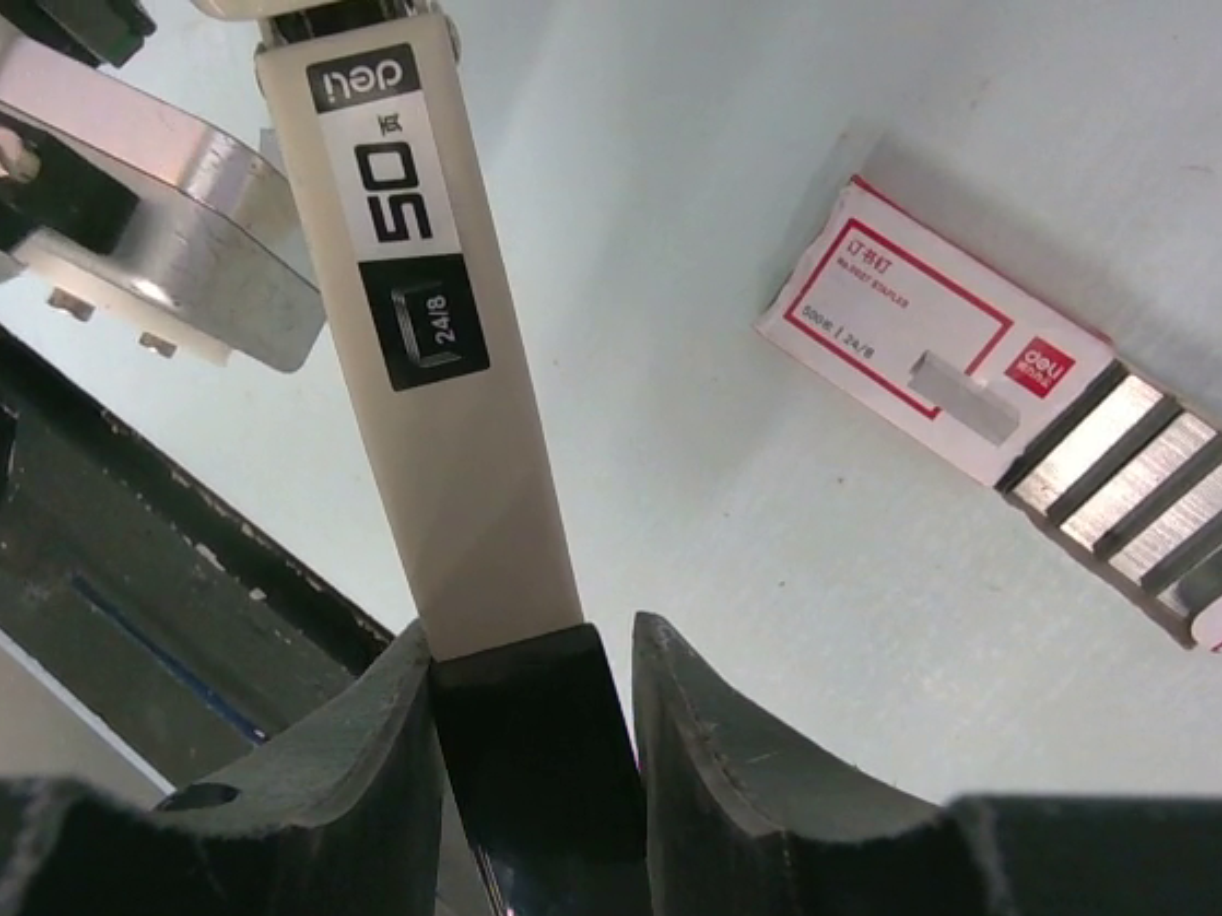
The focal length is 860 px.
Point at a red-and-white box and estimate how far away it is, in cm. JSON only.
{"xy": [962, 359], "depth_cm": 18.8}
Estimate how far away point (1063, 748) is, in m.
0.214
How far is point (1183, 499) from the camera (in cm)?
18.3
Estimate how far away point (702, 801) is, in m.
0.081
